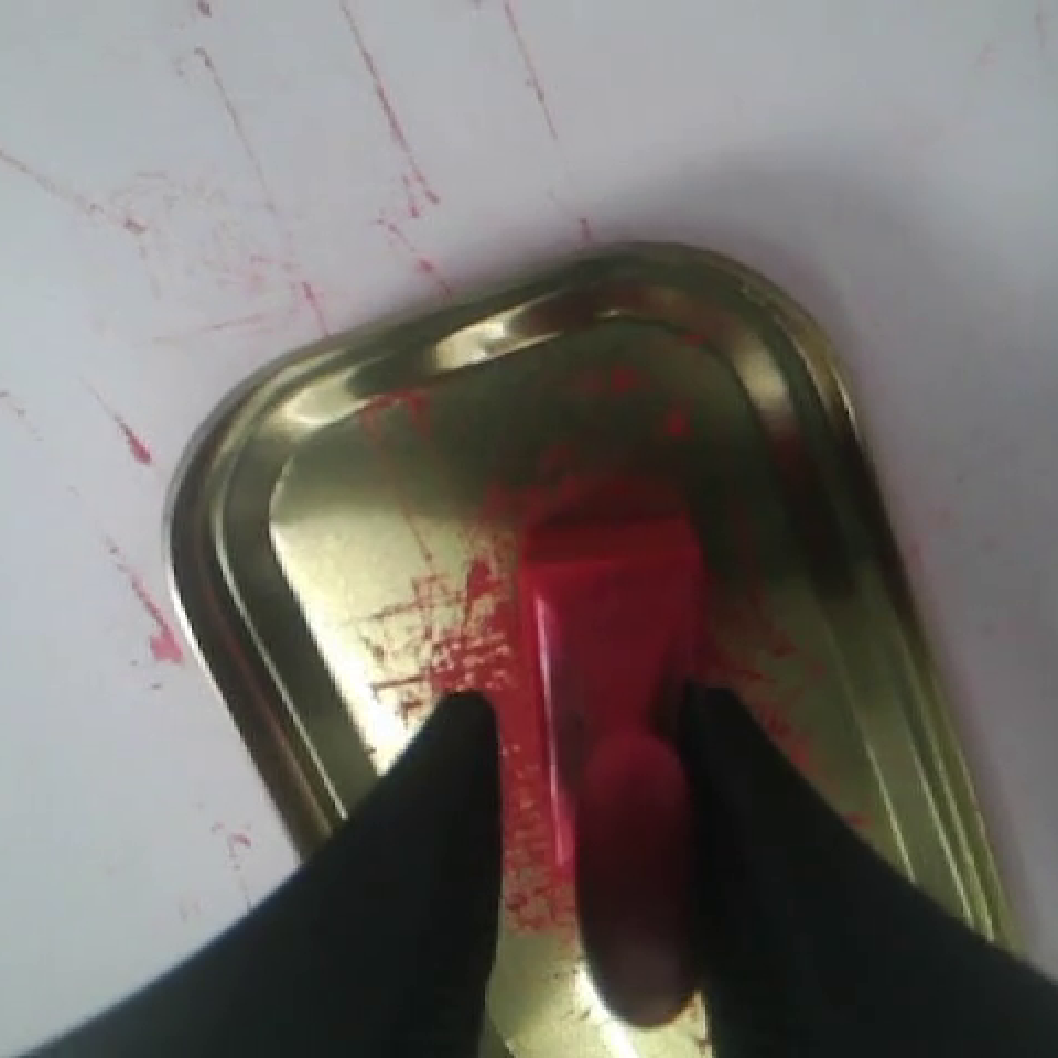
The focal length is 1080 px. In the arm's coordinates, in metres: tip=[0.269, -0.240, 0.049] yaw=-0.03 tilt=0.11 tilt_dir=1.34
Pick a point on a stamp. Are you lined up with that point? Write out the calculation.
Stamp: at (609, 607)
Spot straight below the gripper: (586, 768)
Offset right in the picture ≈ 0.003 m
Offset up in the picture ≈ 0.016 m
Picture right, in the arm's axes = (cos(yaw), sin(yaw)) = (cos(-0.03), sin(-0.03)) = (1.000, -0.030)
Picture up, in the arm's axes = (-sin(yaw), cos(yaw)) = (0.030, 1.000)
Move = offset right × picture right + offset up × picture up = 0.003 × (1.000, -0.030) + 0.016 × (0.030, 1.000) = (0.003, 0.016) m
New position = tip + move = (0.269, -0.240) + (0.003, 0.016) = (0.272, -0.224) m
Distance to move = √(0.003² + 0.016²) = 0.016 m
Lined up (within 0.02 m)? 0.016 < 0.02, so yes
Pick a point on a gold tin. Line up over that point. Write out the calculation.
Gold tin: at (223, 552)
Spot straight below the gripper: (586, 768)
Offset right in the picture ≈ -0.046 m
Offset up in the picture ≈ 0.017 m
Picture right, in the arm's axes = (cos(yaw), sin(yaw)) = (cos(-0.03), sin(-0.03)) = (1.000, -0.030)
Picture up, in the arm's axes = (-sin(yaw), cos(yaw)) = (0.030, 1.000)
Move = offset right × picture right + offset up × picture up = -0.046 × (1.000, -0.030) + 0.017 × (0.030, 1.000) = (-0.045, 0.018) m
New position = tip + move = (0.269, -0.240) + (-0.045, 0.018) = (0.224, -0.222) m
Distance to move = √((-0.045)² + 0.018²) = 0.048 m
Lined up before the move (within 0.02 m)? 0.048 ≥ 0.02, so no
